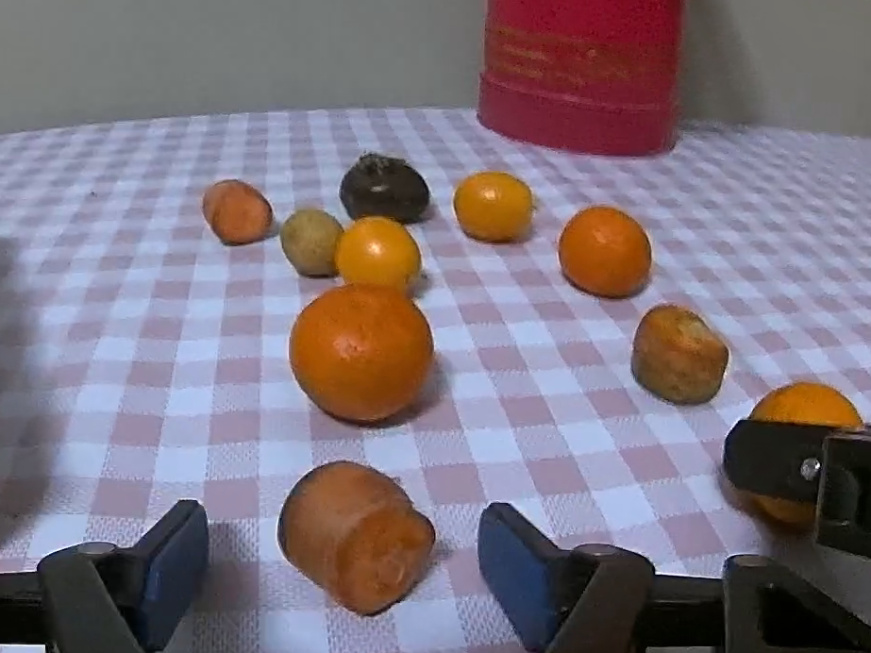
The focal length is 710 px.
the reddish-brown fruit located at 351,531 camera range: 14cm
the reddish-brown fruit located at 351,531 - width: 3cm
